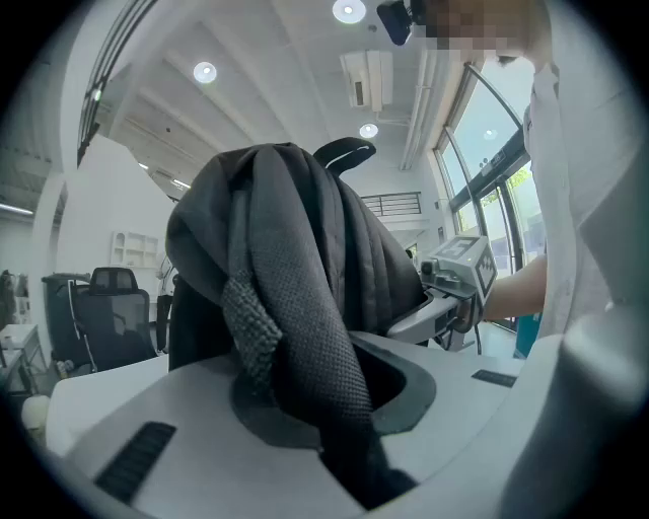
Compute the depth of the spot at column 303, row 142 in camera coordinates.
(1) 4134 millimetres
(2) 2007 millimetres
(1) 4134 millimetres
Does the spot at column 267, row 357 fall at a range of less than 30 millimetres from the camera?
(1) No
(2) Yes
(1) No
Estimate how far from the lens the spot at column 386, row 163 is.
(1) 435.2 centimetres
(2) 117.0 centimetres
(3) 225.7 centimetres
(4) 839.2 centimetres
(1) 435.2 centimetres
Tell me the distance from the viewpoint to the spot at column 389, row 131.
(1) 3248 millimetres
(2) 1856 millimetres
(1) 3248 millimetres
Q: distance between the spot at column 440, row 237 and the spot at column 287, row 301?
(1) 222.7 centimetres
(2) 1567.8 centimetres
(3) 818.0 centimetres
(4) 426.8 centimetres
(4) 426.8 centimetres
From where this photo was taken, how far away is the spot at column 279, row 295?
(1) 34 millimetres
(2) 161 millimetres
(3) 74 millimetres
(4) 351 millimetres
(3) 74 millimetres
